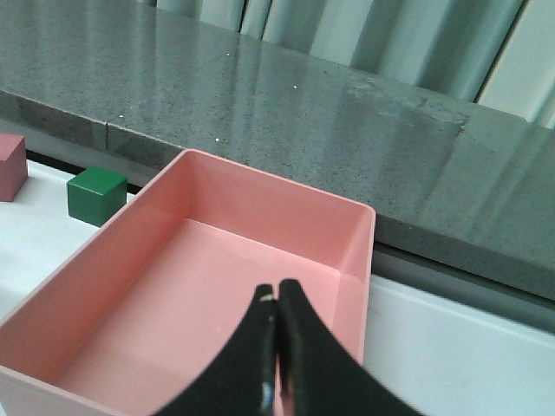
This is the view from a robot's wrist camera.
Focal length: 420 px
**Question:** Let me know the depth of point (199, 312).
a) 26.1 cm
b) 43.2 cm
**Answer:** b) 43.2 cm

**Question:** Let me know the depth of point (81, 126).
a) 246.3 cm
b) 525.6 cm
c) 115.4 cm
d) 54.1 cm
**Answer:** d) 54.1 cm

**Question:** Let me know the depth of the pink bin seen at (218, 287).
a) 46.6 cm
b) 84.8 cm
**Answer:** a) 46.6 cm

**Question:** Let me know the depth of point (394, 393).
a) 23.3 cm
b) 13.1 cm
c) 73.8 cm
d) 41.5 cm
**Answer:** d) 41.5 cm

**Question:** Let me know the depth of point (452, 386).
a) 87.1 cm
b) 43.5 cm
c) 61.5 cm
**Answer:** b) 43.5 cm

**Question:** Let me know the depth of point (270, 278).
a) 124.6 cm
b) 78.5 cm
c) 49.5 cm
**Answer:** c) 49.5 cm

